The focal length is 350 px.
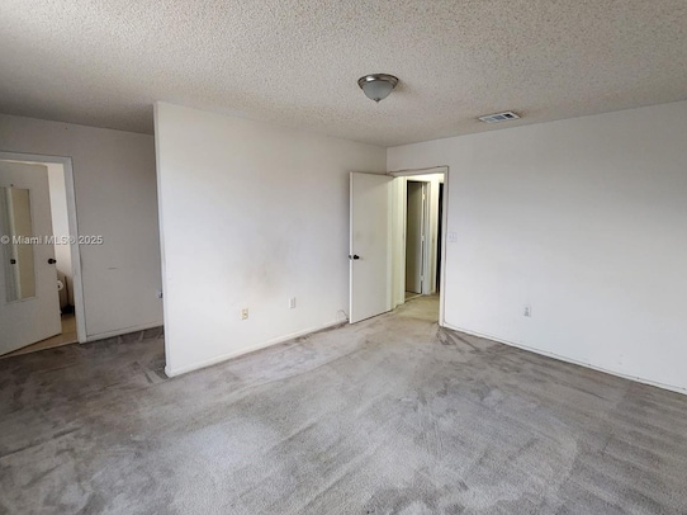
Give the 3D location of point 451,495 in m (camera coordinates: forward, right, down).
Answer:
(1.84, 0.56, 1.22)

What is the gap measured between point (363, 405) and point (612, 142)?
306 cm

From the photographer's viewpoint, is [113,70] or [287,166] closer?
[113,70]

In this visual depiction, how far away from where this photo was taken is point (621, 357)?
3.09 metres

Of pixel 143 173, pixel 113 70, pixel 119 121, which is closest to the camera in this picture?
pixel 113 70

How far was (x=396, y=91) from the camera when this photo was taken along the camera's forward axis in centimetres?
252

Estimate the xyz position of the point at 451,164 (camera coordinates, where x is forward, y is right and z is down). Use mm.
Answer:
(4075, 1297, -1121)

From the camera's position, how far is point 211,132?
3095 mm

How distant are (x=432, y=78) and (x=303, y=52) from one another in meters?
0.89

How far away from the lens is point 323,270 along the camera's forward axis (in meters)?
4.25

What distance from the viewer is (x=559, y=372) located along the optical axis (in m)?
3.18

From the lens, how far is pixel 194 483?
1.93 m

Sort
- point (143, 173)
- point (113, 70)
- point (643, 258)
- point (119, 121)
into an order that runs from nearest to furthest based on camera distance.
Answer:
1. point (113, 70)
2. point (643, 258)
3. point (119, 121)
4. point (143, 173)

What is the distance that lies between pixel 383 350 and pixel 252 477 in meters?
1.93

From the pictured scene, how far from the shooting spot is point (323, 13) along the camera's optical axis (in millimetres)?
1511

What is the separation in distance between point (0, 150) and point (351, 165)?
139 inches

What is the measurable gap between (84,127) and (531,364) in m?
5.15

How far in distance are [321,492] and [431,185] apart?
16.3ft

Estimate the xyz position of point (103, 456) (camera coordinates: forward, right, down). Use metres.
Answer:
(2.13, -1.42, 1.17)

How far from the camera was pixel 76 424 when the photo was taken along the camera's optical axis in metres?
2.44

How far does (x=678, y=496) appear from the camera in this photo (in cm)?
183

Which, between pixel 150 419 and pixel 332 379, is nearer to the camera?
pixel 150 419
